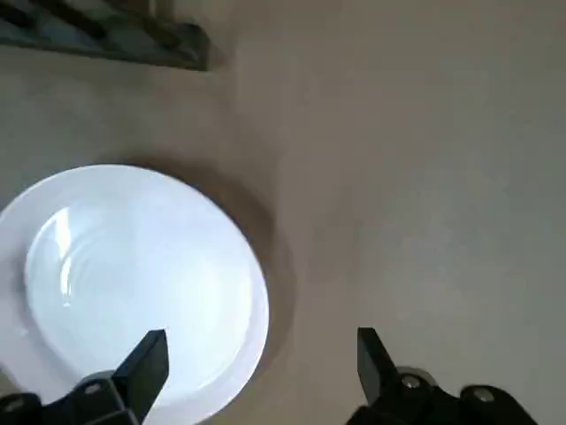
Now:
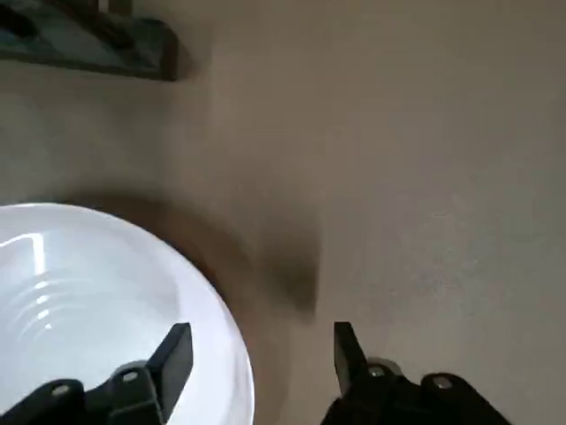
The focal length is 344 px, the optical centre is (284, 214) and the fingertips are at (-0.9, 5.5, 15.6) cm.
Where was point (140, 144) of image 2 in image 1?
[178, 121]
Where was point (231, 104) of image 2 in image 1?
[250, 89]
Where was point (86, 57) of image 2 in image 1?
[143, 54]
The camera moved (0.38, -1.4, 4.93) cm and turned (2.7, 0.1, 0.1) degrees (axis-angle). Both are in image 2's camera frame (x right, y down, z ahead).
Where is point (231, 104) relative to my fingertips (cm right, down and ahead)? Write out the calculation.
Match in image 1: (250, 89)
Lens distortion: small
Without the rotation = (250, 89) rotated by (-2.7, -0.1, -0.1) degrees = (250, 107)
Shift in x = 250 − 231 = 19 px
Pixels from centre = 250 − 284 = -34 px
Depth = (focal length × move right − pixels from centre × move ahead) ÷ shift = (344 × 0.38 − (-34) × 4.93) ÷ 19 = (130.72 − (-167.62)) ÷ 19 = 298.34 ÷ 19 = 15.7 cm
Right of the camera = (x − centre x) × depth ÷ focal length = (231 − 284) × 15.7 ÷ 344 = -2.4 cm
Down from the camera = (y − centre y) × depth ÷ focal length = (104 − 214) × 15.7 ÷ 344 = -5.0 cm
From the fingertips = (right, down, depth) − fingertips = (-2.4, -5.0, 15.7) − (-0.9, 5.5, 15.6) = (-1.5, -10.5, 0.1) cm
Is that point where the fingertips would close? no
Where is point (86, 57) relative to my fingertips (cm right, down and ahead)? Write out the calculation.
Match in image 1: (143, 54)
Lens distortion: small
Without the rotation = (143, 54) rotated by (-2.7, -0.1, -0.1) degrees = (145, 73)
Shift in x = 145 − 86 = 59 px
Pixels from centre = 145 − 284 = -139 px
Depth = (focal length × move right − pixels from centre × move ahead) ÷ shift = (344 × 0.38 − (-139) × 4.93) ÷ 59 = (130.72 − (-685.27)) ÷ 59 = 815.99 ÷ 59 = 13.8 cm
Right of the camera = (x − centre x) × depth ÷ focal length = (86 − 284) × 13.8 ÷ 344 = -7.9 cm
Down from the camera = (y − centre y) × depth ÷ focal length = (57 − 214) × 13.8 ÷ 344 = -6.3 cm
From the fingertips = (right, down, depth) − fingertips = (-7.9, -6.3, 13.8) − (-0.9, 5.5, 15.6) = (-7.0, -11.8, -1.8) cm
Is that point where the fingertips would close? no
